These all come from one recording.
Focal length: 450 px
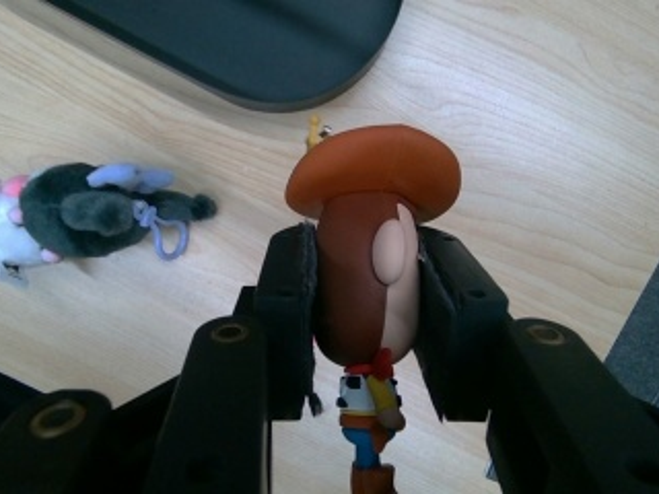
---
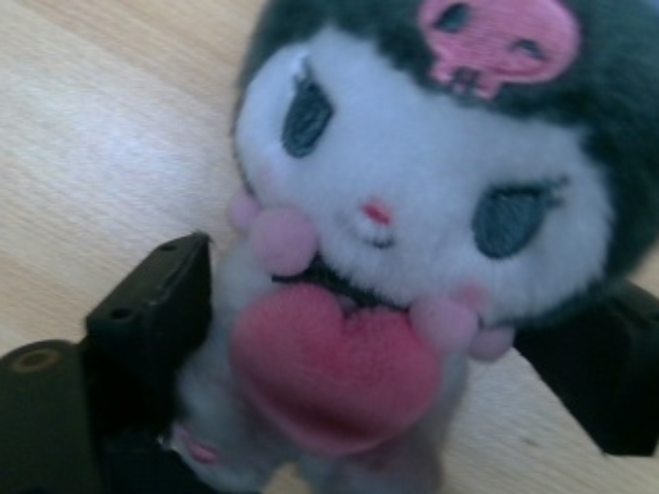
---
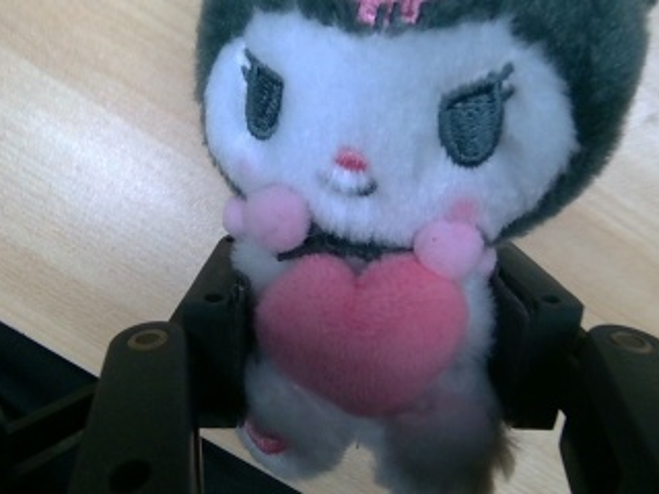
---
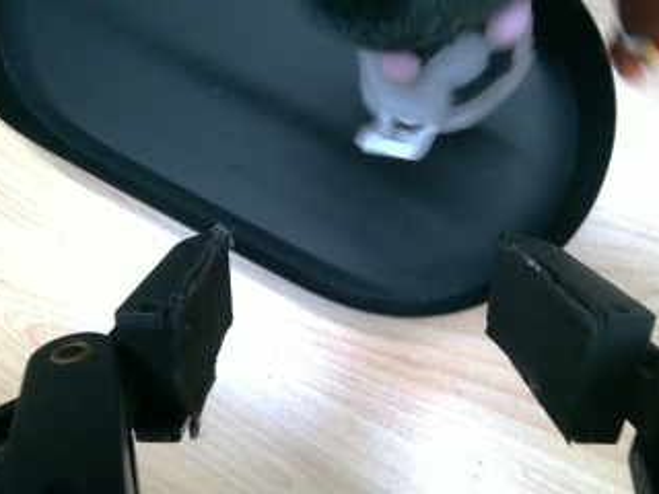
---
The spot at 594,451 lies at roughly 0.199 m from the camera.
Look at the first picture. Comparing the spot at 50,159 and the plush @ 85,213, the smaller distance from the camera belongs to the plush @ 85,213.
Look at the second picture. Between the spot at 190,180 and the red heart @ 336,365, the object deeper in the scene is the spot at 190,180.
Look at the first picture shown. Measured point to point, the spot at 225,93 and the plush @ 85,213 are 0.106 m apart.
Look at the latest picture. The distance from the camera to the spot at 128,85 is 0.215 m.
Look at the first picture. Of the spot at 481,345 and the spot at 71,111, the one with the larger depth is the spot at 71,111.
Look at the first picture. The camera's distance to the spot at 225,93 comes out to 0.260 m.
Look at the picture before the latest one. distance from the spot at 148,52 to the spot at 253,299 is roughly 0.108 m
